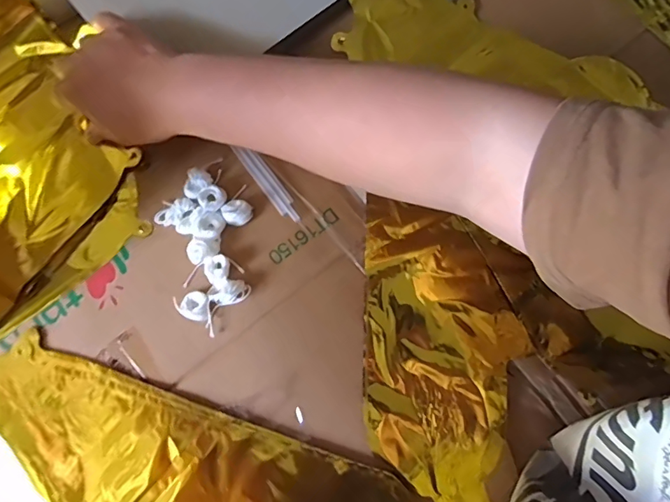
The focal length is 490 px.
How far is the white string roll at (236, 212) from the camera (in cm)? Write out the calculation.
Opposite edges: (221, 212), (253, 212)
Real size ≈ 2.5 cm
Size in the image = 253 - 221 = 32 px
Depth = focal length * real size / size in the image = 490 * 2.5 / 32 = 38.3 cm
